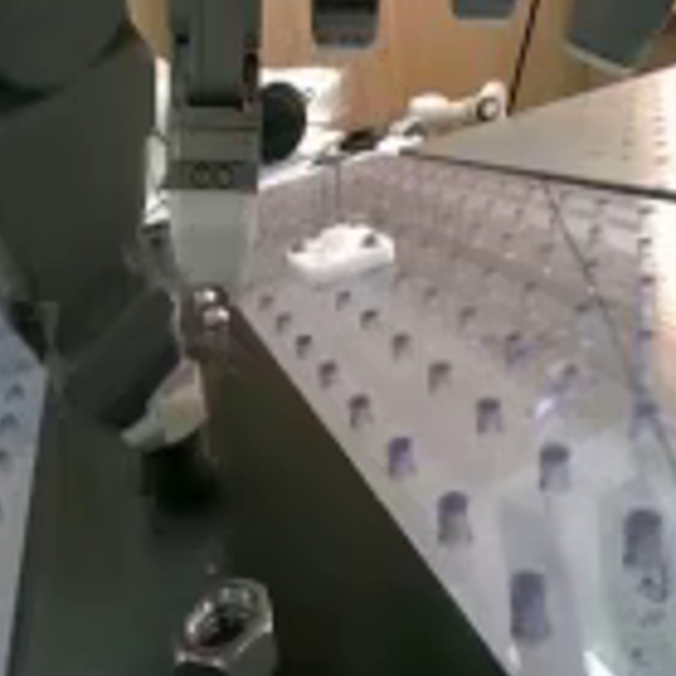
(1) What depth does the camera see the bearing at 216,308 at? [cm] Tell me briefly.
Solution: The bearing at 216,308 appears at a camera distance of 24.3 centimeters.
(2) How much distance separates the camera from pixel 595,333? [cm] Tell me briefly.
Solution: The depth of pixel 595,333 is 19.0 centimeters.
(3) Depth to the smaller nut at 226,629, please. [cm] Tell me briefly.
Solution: The distance from the camera to the smaller nut at 226,629 is 9.0 centimeters.
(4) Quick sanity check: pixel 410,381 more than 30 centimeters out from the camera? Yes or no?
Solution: no
